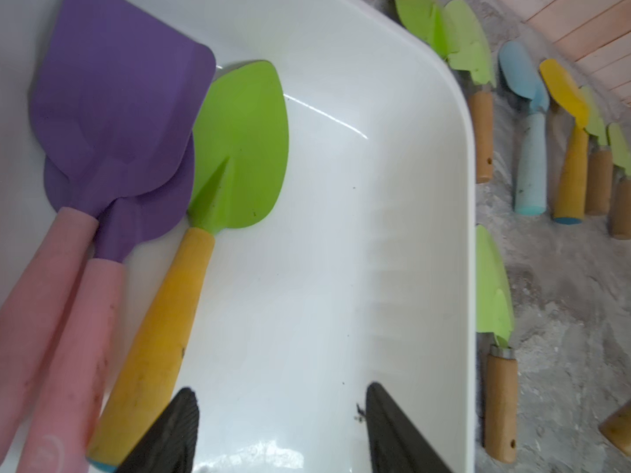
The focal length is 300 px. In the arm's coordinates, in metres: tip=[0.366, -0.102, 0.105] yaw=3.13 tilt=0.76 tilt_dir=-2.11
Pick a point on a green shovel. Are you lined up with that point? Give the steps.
Green shovel: at (236, 144)
Going straight down, the gripper lands at: (221, 349)
Offset right in the picture ≈ 0.003 m
Offset up in the picture ≈ 0.112 m
Picture right, in the arm's axes = (cos(yaw), sin(yaw)) = (cos(3.13), sin(3.13)) = (-1.000, 0.012)
Picture up, in the arm's axes = (-sin(yaw), cos(yaw)) = (-0.012, -1.000)
Move = offset right × picture right + offset up × picture up = 0.003 × (-1.000, 0.012) + 0.112 × (-0.012, -1.000) = (-0.004, -0.112) m
Goal = tip + move = (0.366, -0.102) + (-0.004, -0.112) = (0.362, -0.214) m
Distance to move = √((-0.004)² + (-0.112)²) = 0.112 m
Lined up (within 0.02 m)? 0.112 ≥ 0.02, so no
